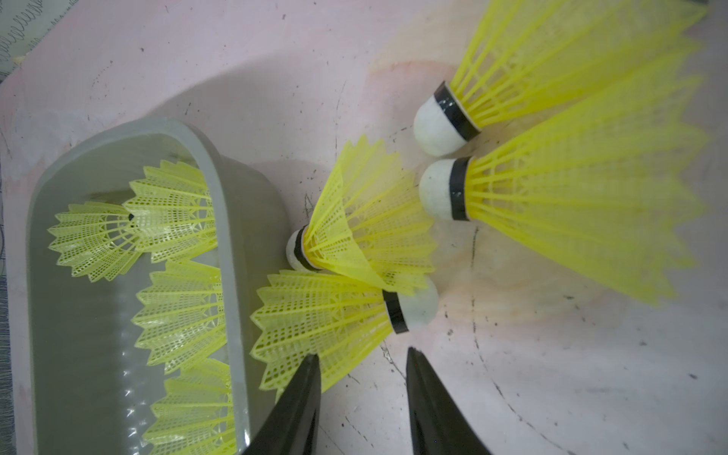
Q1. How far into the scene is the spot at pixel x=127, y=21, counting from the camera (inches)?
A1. Roughly 10.2in from the viewpoint.

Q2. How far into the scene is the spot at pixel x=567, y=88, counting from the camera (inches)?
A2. Roughly 3.1in from the viewpoint.

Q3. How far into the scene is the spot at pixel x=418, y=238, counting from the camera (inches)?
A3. Roughly 5.3in from the viewpoint.

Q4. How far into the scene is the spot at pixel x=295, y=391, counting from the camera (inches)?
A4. Roughly 2.9in from the viewpoint.

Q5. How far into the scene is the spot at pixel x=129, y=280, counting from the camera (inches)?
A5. Roughly 10.0in from the viewpoint.

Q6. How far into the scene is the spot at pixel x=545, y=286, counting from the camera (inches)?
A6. Roughly 4.4in from the viewpoint.

